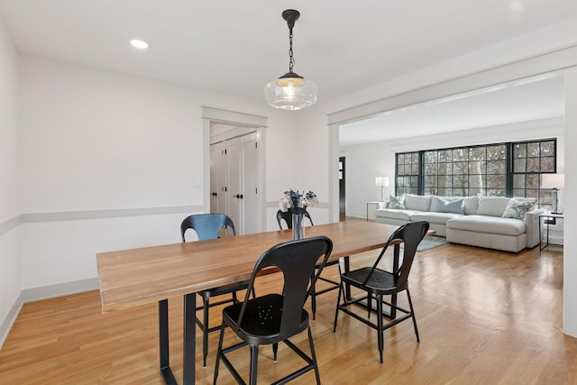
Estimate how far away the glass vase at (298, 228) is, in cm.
211.3
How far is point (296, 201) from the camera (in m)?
2.084
